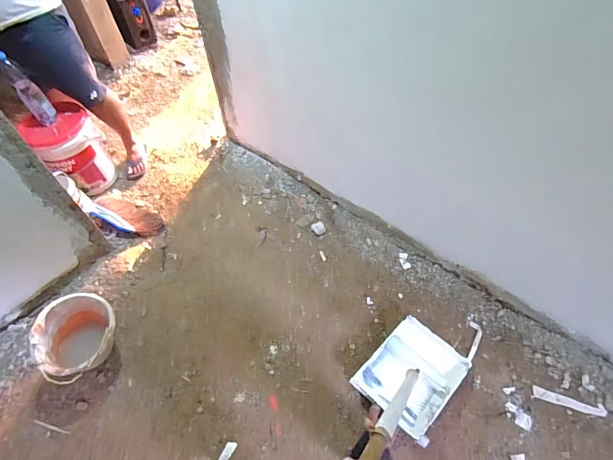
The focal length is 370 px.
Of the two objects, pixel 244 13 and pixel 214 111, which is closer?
pixel 244 13

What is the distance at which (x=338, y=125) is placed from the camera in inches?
64.40

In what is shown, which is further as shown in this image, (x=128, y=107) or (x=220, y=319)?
(x=128, y=107)

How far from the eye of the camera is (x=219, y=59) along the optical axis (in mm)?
1650

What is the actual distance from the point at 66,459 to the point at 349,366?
1.05 metres

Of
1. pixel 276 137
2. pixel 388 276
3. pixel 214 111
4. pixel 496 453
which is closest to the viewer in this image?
pixel 496 453

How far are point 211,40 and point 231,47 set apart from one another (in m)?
0.11

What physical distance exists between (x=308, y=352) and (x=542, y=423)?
854 millimetres

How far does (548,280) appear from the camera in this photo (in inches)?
57.02

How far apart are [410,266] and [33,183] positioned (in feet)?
4.97

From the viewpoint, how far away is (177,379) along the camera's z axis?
1416 millimetres

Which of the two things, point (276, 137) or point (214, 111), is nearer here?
point (276, 137)

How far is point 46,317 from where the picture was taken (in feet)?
4.58

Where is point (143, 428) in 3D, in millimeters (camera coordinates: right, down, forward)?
(-587, 713, 1342)

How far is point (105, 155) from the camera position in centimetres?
195.0

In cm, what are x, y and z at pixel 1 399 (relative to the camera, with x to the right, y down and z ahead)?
(-116.0, 64.4, 142.1)

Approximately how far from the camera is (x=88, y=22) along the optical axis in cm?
223.9

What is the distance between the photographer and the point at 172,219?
1844 millimetres

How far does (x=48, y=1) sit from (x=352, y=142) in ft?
4.40

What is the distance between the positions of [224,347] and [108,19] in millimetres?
2160

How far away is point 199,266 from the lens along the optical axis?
165.1cm

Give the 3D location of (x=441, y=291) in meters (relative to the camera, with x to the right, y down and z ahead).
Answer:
(0.580, 0.265, 1.607)

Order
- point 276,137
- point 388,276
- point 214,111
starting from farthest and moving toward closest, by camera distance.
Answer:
point 214,111 → point 276,137 → point 388,276
